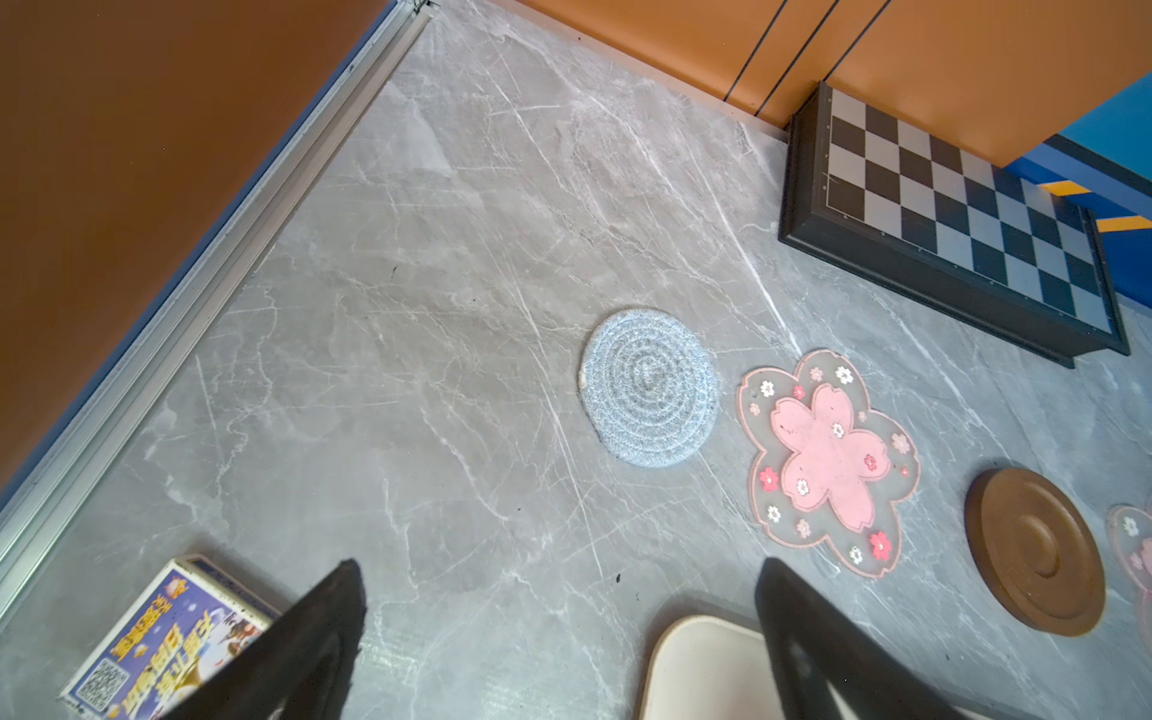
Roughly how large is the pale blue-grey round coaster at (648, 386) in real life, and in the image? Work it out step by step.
Real size: about 11.0 cm
Opposite edges: (609, 314), (687, 458)
Apparent size = sqrt((687 - 609)^2 + (458 - 314)^2) = 164 px
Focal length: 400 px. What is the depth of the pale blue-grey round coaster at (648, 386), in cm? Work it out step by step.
Distance = focal length * real size / apparent size = 400 * 11.0 / 164 = 26.8 cm
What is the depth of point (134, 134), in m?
0.240
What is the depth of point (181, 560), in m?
0.197
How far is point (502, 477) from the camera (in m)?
0.254
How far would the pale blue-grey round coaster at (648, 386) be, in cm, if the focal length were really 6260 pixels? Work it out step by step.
Distance = focal length * real size / apparent size = 6260 * 11.0 / 164 = 419.9 cm
